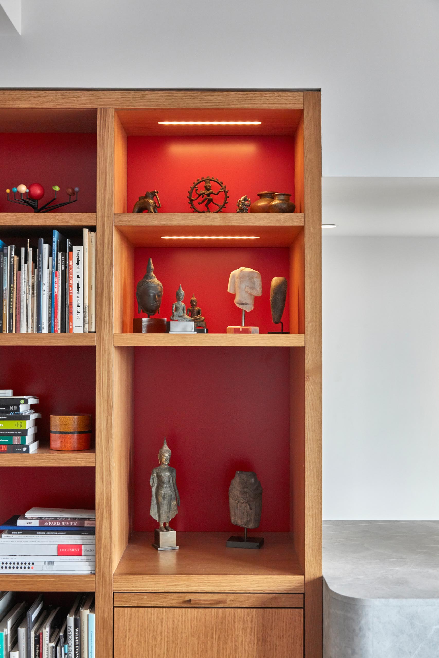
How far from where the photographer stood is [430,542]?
2.20 m

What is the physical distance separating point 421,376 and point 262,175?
1.25 meters

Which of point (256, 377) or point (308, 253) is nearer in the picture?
point (308, 253)

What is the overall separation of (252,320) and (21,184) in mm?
1037

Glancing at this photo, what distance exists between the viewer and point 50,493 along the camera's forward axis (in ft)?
7.20

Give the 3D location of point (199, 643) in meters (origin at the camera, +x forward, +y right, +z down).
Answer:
(1.81, -0.07, 1.04)

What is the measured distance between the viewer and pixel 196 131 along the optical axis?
2158mm

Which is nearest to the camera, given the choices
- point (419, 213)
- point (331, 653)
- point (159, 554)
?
point (331, 653)

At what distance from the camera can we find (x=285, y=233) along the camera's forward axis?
6.65ft

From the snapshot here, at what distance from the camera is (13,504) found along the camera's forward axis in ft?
7.21

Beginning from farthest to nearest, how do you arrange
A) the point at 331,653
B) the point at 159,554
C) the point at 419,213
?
the point at 419,213, the point at 159,554, the point at 331,653

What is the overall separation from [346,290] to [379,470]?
2.89 ft

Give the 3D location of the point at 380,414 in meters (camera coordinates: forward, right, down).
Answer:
(2.65, 0.78, 0.41)

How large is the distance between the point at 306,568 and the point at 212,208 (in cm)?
138

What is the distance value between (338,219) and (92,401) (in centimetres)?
134

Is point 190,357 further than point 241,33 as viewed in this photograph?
Yes

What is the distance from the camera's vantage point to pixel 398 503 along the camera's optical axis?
262 centimetres

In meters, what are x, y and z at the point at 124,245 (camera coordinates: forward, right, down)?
(2.09, -0.36, -0.32)

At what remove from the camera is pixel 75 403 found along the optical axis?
2205 mm

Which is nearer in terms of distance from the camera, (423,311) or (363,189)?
(363,189)

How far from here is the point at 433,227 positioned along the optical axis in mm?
2566

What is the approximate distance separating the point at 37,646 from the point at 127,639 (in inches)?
12.9

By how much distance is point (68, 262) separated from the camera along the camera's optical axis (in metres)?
1.91
